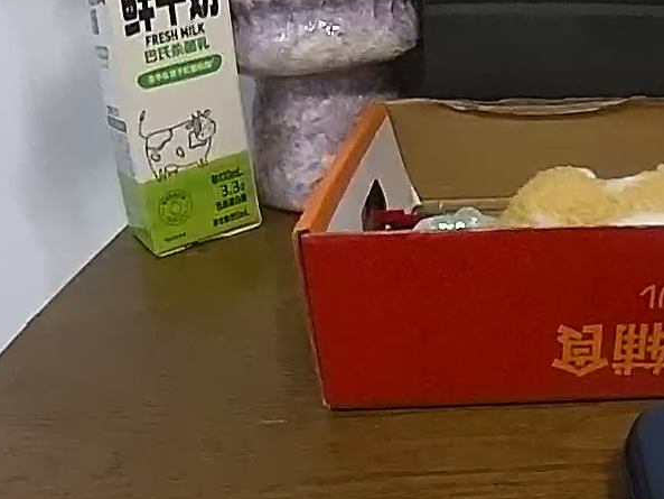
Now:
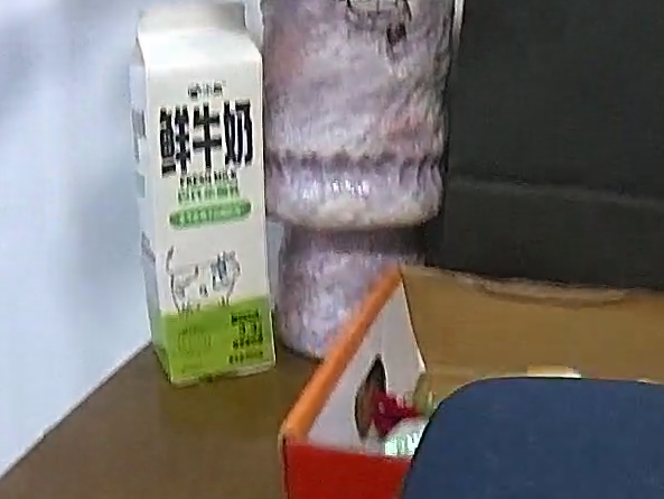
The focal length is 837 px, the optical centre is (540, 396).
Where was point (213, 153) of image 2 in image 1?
[177, 8]
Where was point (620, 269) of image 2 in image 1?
[612, 79]
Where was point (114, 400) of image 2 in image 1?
[97, 282]
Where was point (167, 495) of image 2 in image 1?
[168, 353]
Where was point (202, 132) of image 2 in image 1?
out of view
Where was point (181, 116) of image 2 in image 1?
out of view
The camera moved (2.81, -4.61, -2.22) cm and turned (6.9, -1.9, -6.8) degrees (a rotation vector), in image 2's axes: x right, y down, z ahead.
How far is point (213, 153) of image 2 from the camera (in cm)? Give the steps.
In image 1: (177, 8)
Lens distortion: too large to triangulate
Depth by eye ≈ 45.9 cm
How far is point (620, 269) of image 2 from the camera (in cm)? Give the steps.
In image 1: (612, 79)
Lens distortion: too large to triangulate
Depth by eye ≈ 51.7 cm
